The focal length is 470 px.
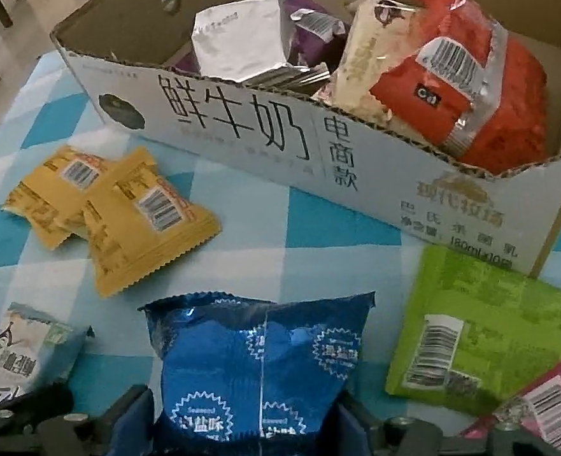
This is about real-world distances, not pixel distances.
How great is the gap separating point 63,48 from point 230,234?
0.501 feet

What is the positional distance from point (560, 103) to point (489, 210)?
0.129 metres

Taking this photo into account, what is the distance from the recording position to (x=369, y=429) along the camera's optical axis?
0.097 metres

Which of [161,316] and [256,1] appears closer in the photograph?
[161,316]

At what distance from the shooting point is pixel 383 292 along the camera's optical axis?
0.657 ft

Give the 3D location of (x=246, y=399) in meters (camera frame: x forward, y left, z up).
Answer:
(0.115, 0.008, -0.043)

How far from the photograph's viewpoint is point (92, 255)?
22.2cm

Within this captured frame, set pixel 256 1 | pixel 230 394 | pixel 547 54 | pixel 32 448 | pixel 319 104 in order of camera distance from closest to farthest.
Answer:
1. pixel 32 448
2. pixel 230 394
3. pixel 319 104
4. pixel 256 1
5. pixel 547 54

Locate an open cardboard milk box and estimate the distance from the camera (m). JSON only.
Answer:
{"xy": [257, 131], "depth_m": 0.216}

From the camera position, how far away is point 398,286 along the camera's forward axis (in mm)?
201

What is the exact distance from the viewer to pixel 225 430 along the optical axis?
110mm

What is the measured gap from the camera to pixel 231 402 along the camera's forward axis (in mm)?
114

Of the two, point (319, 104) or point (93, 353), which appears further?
point (93, 353)

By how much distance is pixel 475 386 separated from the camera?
156 mm

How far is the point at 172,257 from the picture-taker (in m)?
0.220

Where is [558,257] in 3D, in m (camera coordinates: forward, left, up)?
(0.202, -0.135, -0.010)

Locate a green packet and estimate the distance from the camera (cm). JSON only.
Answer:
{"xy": [486, 341], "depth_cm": 16.7}

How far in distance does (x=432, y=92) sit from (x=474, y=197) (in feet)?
0.162

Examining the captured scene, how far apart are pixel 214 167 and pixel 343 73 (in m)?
0.094

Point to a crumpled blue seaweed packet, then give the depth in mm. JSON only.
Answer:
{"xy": [257, 360], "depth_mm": 121}
